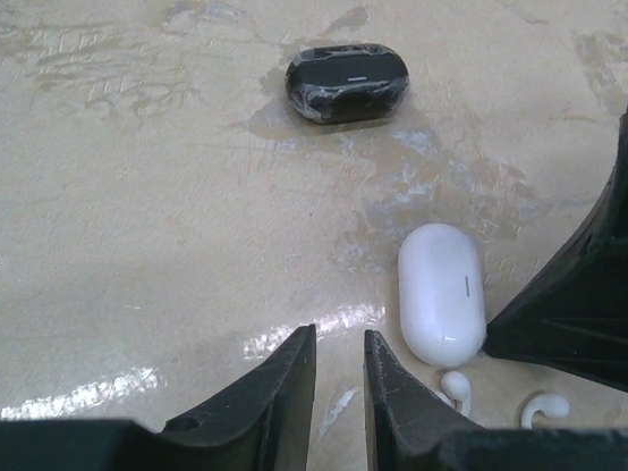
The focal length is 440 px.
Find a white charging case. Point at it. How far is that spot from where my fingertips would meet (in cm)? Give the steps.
Where the fingertips would meet: pixel (338, 340), depth ~ 14.8 cm
White charging case: pixel (440, 269), depth ~ 20.0 cm
Forward = object depth - fingertip depth = 20.0 - 14.8 = 5.2 cm
Right of the fingertips ~ 4.3 cm
Down from the fingertips ~ -2.3 cm
Distance = sqrt(forward**2 + right**2 + down**2) = sqrt(5.2**2 + 4.3**2 + (-2.3)**2) = 7.1 cm
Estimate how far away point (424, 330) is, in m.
0.19
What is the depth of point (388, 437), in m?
0.07
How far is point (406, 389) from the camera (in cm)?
9.2
